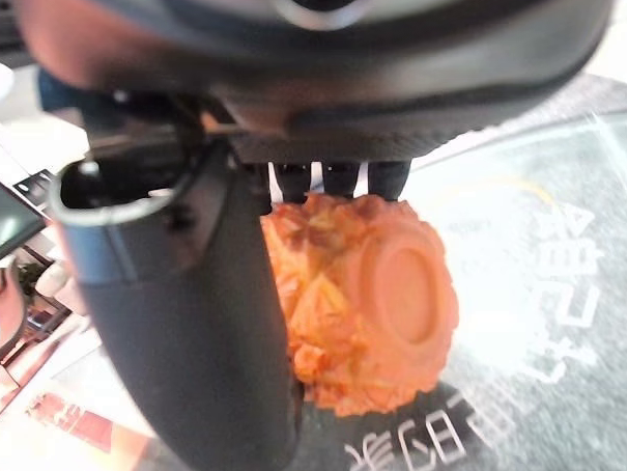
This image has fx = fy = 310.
Prompt: How much distance lies between the spot at (123, 144) and the spot at (168, 465), point to point (millimeters)? Roughly is fine. Tell me briefly.
Response: It comes to 167 millimeters.

Prompt: If I'm looking through this camera, how far away is the spot at (401, 293) (millimeters)? Roughly is fine. Tell me briefly.
Response: That's 96 millimeters.

Prompt: Depth comparison between the spot at (123, 144) and the spot at (168, 465): which is farther? Tell me briefly.
Response: the spot at (168, 465)

Prompt: For the spot at (609, 208) and the spot at (610, 398), which is farther from the camera? Tell me briefly.
Response: The spot at (609, 208) is the more distant one.

Prompt: Depth of the spot at (598, 272) from the viewer (millimeters)? Roughly is fine. Tell me briefly.
Response: It's roughly 99 millimeters from the lens.

Prompt: For this image, determine the depth of the spot at (188, 341). (in millimeters) Roughly is fine. Tell me briefly.
Response: Maybe 50 millimeters.

Prompt: I need the actual distance from the spot at (188, 341) to the spot at (609, 208), not the on-screen one. (in millimeters) Roughly is fine. Tell me briefly.
Response: About 143 millimeters, straight-line.

